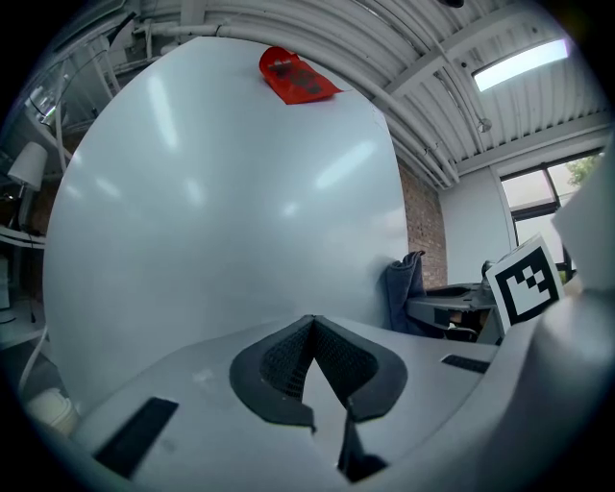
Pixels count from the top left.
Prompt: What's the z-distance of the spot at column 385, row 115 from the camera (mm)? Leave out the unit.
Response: 1028

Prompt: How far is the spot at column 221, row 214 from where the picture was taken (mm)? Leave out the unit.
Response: 110

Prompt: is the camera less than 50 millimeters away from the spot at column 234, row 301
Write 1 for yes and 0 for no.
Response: 0

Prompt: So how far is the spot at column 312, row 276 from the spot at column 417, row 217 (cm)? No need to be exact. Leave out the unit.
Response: 186

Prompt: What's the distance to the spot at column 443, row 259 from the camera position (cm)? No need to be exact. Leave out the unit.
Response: 177

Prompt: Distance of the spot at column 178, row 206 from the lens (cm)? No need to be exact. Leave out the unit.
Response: 9

